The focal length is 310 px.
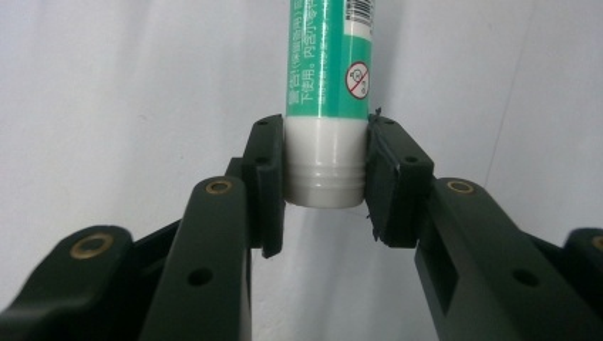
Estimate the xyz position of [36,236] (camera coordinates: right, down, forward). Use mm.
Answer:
(-145, 36, 167)

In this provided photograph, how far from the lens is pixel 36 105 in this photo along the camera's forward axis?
0.171m

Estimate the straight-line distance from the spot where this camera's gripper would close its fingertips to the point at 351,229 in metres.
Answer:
0.054

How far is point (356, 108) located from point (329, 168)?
0.057 feet

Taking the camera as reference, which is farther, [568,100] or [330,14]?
[568,100]

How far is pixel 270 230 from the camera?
0.075 metres

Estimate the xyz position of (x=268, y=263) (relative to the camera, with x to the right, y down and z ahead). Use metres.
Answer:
(-0.017, 0.046, 0.152)

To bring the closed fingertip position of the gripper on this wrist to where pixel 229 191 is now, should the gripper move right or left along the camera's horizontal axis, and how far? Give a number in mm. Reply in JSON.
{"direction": "left", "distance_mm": 21}

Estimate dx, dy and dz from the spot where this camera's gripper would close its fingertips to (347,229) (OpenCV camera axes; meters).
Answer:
(0.017, 0.033, 0.039)

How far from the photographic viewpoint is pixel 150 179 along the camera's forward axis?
6.30 inches

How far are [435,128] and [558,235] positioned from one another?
0.069 metres

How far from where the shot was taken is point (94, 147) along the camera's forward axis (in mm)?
165

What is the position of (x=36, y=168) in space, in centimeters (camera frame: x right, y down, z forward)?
(-14.7, -0.1, 16.9)

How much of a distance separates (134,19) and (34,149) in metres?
0.091

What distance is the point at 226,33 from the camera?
0.513 feet

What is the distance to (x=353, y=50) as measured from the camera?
0.081 meters

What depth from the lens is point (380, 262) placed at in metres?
0.144

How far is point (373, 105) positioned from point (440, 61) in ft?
0.119

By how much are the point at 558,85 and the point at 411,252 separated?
98mm

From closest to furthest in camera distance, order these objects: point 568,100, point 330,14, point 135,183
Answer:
point 330,14 < point 568,100 < point 135,183

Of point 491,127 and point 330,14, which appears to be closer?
point 330,14

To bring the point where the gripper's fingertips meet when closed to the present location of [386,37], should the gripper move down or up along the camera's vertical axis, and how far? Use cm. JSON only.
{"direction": "up", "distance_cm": 5.8}

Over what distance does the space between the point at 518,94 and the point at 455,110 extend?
2.8cm

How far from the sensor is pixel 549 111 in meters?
0.135

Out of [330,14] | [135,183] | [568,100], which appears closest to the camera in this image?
[330,14]

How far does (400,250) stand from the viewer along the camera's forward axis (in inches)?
5.61

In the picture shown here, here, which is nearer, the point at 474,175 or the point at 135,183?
the point at 474,175
